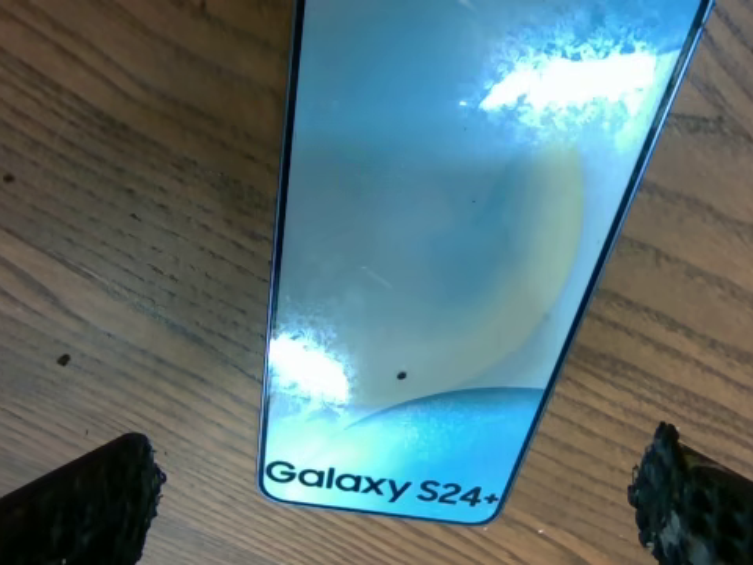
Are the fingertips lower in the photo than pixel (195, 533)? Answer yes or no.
no

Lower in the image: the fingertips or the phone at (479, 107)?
the fingertips

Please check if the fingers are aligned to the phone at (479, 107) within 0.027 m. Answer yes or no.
no

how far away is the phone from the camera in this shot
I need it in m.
0.098

